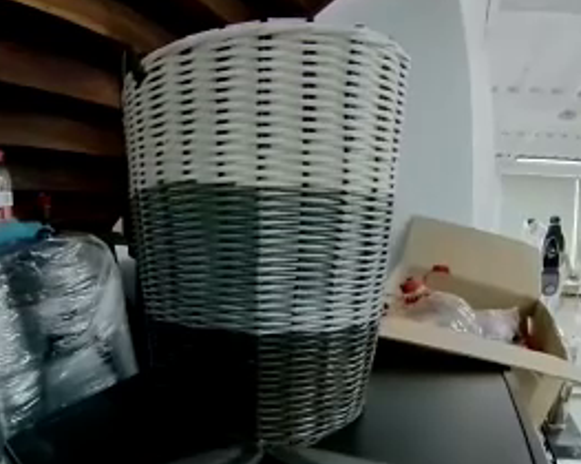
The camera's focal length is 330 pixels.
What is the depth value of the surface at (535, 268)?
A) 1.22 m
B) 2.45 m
A)
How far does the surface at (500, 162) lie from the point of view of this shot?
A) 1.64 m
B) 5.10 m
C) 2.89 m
B)
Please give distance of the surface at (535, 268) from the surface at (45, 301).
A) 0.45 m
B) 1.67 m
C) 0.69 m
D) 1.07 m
B)
